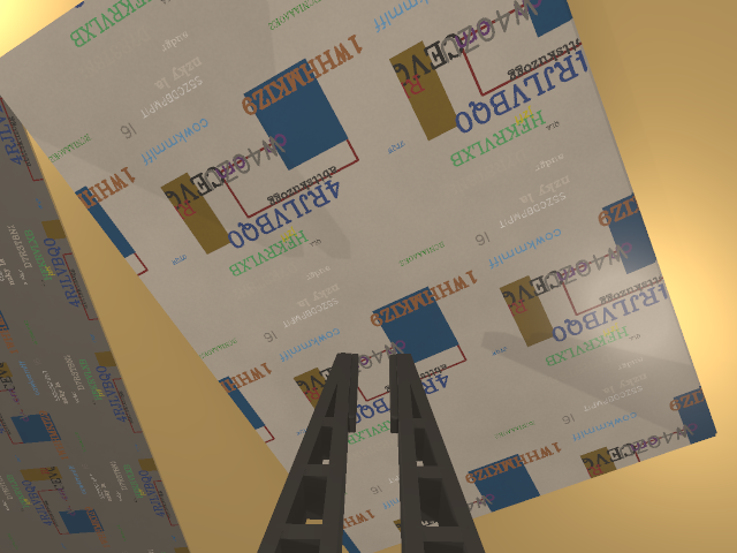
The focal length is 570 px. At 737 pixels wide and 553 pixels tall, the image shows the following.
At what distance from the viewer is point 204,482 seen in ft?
0.807

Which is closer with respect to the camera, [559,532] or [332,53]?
[332,53]

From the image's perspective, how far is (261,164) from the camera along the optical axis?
17.5cm

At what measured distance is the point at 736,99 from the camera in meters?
0.172

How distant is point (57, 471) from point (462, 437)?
127.4 cm

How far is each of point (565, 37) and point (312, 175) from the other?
0.082 metres

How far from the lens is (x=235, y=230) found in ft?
0.604

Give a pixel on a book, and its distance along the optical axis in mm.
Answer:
[378, 225], 182 mm

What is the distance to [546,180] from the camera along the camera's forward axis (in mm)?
174

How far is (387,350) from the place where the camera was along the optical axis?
202 mm

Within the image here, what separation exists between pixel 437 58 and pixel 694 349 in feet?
0.472

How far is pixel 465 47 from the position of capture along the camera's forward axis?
15.8 centimetres

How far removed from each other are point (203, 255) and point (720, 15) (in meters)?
0.172

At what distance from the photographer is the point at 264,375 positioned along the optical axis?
208mm

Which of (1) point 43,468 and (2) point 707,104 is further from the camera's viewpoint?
(1) point 43,468

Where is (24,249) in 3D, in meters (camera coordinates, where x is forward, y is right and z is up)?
(0.994, -0.604, 0.048)

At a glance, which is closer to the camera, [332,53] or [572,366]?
[332,53]

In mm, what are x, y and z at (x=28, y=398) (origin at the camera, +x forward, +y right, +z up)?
(1134, -682, -244)
